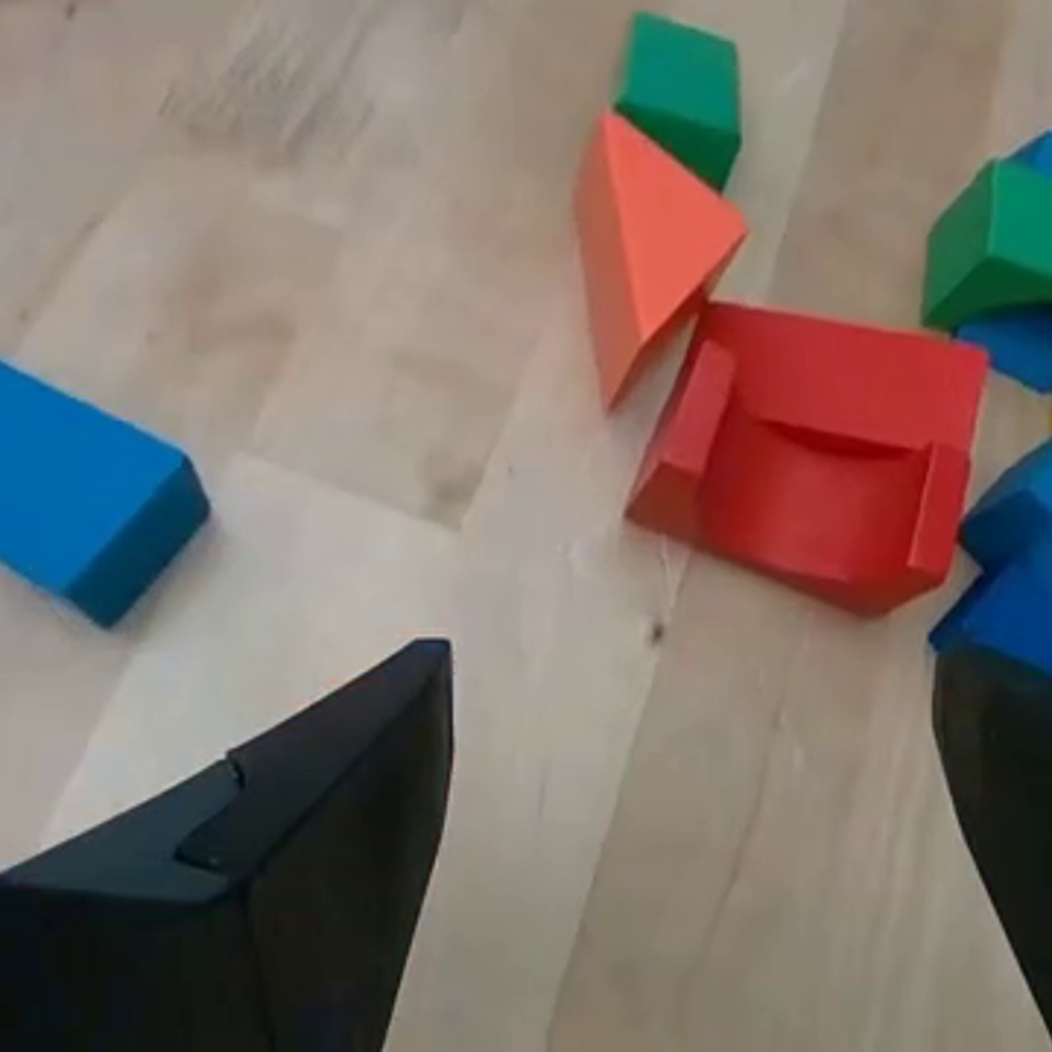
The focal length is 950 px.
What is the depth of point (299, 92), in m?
0.218
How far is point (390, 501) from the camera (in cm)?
19.0
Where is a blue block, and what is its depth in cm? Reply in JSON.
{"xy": [48, 480], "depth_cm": 15.7}
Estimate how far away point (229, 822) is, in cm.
6.6
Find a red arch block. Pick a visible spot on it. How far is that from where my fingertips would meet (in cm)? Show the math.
Where the fingertips would meet: pixel (697, 700), depth: about 11.0 cm
Red arch block: pixel (807, 469), depth: about 20.2 cm
Ahead = object depth - fingertip depth = 20.2 - 11.0 = 9.2 cm
Right of the fingertips: about 3.2 cm
Down from the fingertips: about -3.3 cm
Straight-line distance = sqrt(ahead^2 + right^2 + down^2) = sqrt(9.2^2 + 3.2^2 + (-3.3)^2) = 10.3 cm
